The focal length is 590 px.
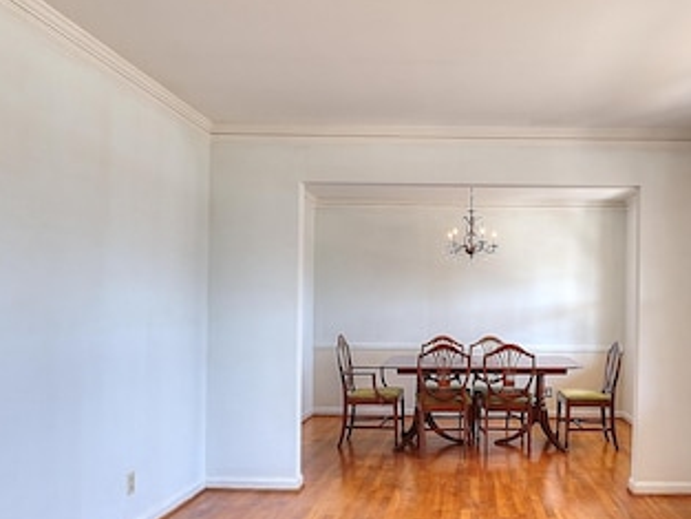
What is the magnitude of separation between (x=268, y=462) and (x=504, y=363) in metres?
2.45

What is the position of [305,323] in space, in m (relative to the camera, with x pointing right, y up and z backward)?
(-0.38, -0.74, -6.85)

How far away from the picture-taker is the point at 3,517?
8.26 ft

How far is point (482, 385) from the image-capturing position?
5632 mm

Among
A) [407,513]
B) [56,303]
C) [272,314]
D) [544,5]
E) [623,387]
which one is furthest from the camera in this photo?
[623,387]

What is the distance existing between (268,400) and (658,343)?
2671 millimetres

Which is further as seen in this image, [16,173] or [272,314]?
[272,314]

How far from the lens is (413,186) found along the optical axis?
414 cm

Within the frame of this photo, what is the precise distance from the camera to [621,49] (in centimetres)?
266

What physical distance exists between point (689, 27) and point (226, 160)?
2970mm

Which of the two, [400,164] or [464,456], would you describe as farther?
[464,456]

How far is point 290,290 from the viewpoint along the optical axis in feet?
13.6

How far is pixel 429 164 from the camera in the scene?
158 inches

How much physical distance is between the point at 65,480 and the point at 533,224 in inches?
208

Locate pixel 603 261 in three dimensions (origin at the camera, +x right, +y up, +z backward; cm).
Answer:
(300, -1, -645)

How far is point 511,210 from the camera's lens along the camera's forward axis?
22.0ft

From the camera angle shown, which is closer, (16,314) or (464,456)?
(16,314)

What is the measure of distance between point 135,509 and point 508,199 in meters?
4.66

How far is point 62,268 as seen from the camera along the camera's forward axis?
2.93 meters

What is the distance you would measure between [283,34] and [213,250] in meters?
1.82

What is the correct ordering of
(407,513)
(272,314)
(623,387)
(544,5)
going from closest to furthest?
1. (544,5)
2. (407,513)
3. (272,314)
4. (623,387)

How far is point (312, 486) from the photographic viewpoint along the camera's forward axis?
4122 mm

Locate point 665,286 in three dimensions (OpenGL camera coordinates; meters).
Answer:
(2.16, -0.17, -3.66)
